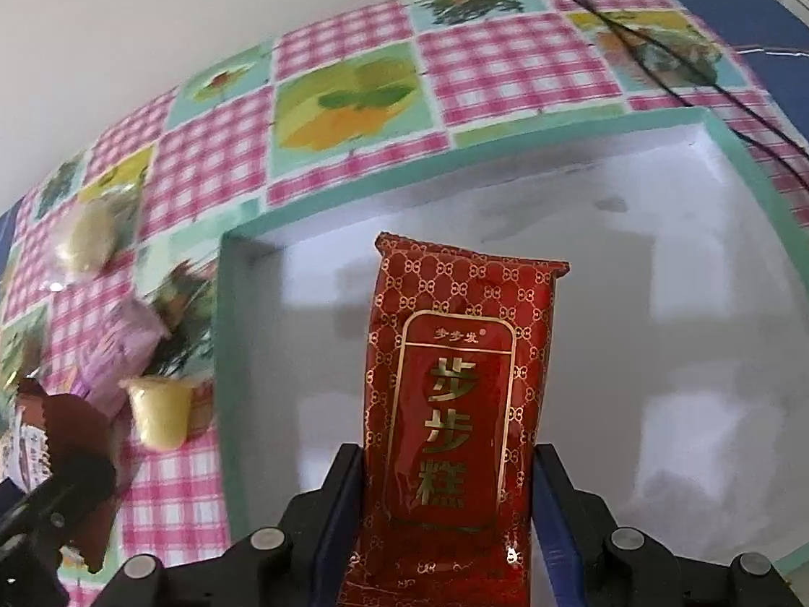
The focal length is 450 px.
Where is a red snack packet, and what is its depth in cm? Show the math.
Pixel: (459, 322)
Edge pixels: (364, 424), (533, 442)
Apparent size = sqrt((533 - 364)^2 + (442 - 424)^2) = 170 px
Physical size: about 4.5 cm
Distance from the camera = focal length * physical size / apparent size = 450 * 4.5 / 170 = 11.9 cm
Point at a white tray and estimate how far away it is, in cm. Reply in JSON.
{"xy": [708, 394], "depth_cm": 17.6}
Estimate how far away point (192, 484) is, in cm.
20.7
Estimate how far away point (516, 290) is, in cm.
12.4
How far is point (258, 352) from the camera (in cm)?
22.2
